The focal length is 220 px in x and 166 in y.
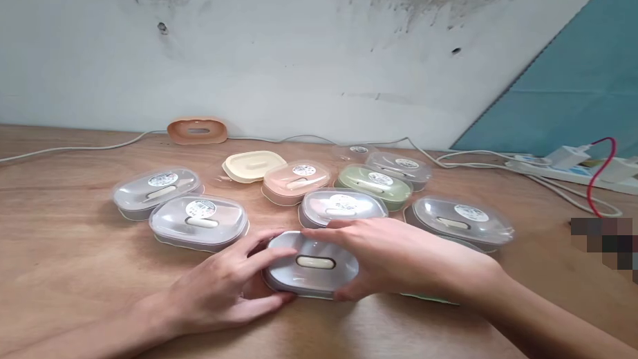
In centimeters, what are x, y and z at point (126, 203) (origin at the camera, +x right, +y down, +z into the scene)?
(-29.7, 5.2, 29.5)

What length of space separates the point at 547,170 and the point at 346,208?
1.937 feet

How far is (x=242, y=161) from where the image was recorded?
41.5 cm

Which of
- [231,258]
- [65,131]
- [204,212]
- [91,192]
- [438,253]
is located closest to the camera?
[438,253]

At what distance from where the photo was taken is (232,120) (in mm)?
500

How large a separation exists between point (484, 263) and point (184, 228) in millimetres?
331

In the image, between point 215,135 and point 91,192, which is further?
point 215,135

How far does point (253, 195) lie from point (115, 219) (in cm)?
22.7

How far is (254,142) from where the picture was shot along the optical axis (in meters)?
0.558

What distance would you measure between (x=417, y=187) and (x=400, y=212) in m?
0.102

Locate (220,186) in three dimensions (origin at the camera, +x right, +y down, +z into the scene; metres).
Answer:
(-0.194, 0.018, 0.408)

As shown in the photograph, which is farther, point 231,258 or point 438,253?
point 231,258

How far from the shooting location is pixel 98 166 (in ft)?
1.263

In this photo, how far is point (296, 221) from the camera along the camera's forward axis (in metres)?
0.367

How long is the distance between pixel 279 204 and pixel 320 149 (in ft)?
0.809

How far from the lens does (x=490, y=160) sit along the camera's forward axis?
69.1 cm

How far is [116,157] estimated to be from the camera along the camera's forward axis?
0.415 metres

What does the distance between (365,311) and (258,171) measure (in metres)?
0.306

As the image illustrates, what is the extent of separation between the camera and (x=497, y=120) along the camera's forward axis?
63.1 cm

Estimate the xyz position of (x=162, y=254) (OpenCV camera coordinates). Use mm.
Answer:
(-215, 137, 279)

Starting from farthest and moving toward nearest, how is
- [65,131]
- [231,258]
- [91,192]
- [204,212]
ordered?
[65,131] → [91,192] → [204,212] → [231,258]

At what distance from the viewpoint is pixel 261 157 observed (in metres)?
0.441

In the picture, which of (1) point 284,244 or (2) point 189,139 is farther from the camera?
(2) point 189,139
